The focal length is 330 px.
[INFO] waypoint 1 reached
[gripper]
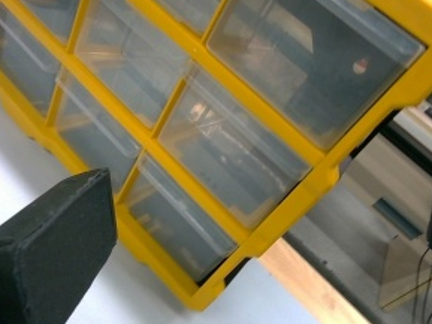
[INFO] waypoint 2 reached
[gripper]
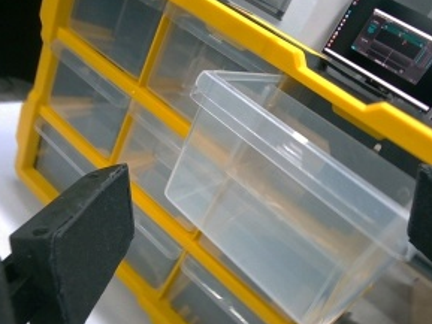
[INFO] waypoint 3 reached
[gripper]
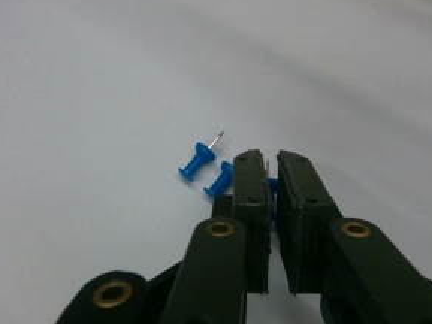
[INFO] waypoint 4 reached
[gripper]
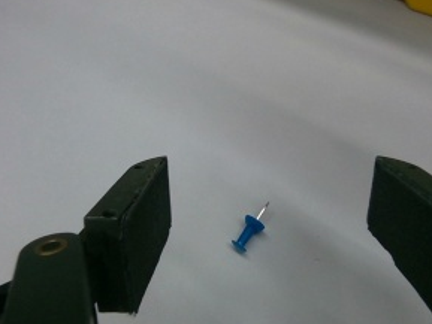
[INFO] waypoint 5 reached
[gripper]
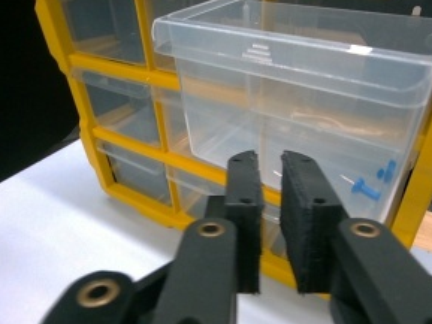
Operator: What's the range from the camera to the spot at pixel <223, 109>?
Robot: It's about 16.4 centimeters away.
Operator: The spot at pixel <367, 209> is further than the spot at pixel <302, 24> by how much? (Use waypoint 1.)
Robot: Looks like 187.6 centimeters.
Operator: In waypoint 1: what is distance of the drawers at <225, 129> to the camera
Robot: Somewhere near 25.0 centimeters.
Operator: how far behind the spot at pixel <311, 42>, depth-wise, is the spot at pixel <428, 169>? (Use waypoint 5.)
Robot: Estimated 9.4 centimeters.
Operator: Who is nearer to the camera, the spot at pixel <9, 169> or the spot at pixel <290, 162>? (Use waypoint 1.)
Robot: The spot at pixel <290, 162>, by the look of it.
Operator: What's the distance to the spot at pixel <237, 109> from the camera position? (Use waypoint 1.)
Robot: Approximately 23.3 centimeters.
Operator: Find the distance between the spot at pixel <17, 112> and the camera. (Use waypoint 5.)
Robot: 128.8 centimeters or so.
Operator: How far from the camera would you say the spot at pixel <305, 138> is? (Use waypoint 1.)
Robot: Depth: 21.0 centimeters.
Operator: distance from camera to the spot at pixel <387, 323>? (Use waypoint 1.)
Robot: I'd say 137.2 centimeters.
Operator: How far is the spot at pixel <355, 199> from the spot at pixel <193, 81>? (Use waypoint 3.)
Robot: About 8.3 centimeters apart.
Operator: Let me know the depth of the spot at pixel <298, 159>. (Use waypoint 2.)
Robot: 13.2 centimeters or so.
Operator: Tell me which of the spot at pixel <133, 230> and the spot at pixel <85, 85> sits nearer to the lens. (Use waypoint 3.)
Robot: Looks like the spot at pixel <133, 230>.
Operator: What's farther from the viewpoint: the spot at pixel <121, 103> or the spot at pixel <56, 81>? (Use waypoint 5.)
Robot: the spot at pixel <56, 81>
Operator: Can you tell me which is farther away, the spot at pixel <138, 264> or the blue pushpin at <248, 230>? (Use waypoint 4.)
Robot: Probably the blue pushpin at <248, 230>.
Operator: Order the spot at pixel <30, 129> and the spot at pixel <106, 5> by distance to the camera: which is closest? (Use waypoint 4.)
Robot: The spot at pixel <30, 129> is closer.
